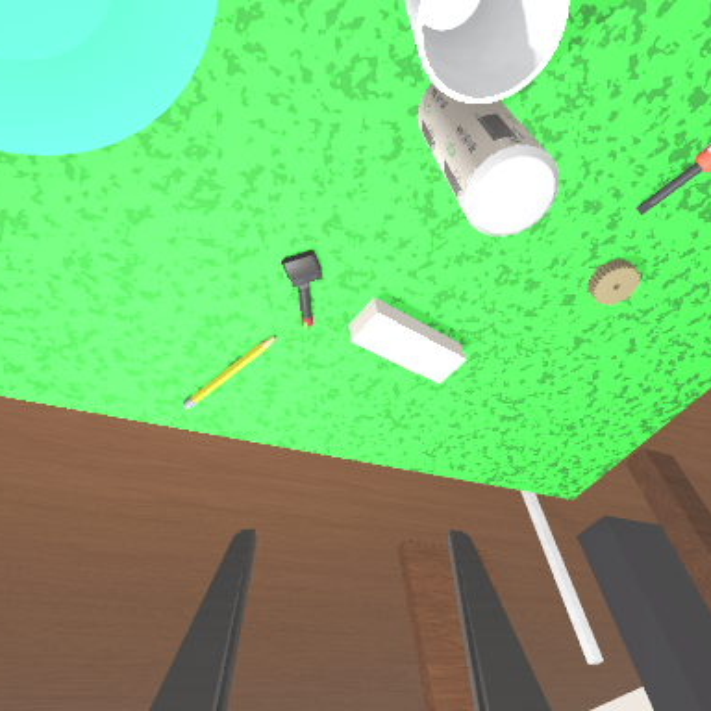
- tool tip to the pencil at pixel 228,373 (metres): 0.429
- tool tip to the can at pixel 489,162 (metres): 0.223
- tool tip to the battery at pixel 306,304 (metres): 0.374
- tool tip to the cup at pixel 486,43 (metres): 0.313
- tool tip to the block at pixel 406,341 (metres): 0.395
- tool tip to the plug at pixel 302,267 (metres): 0.358
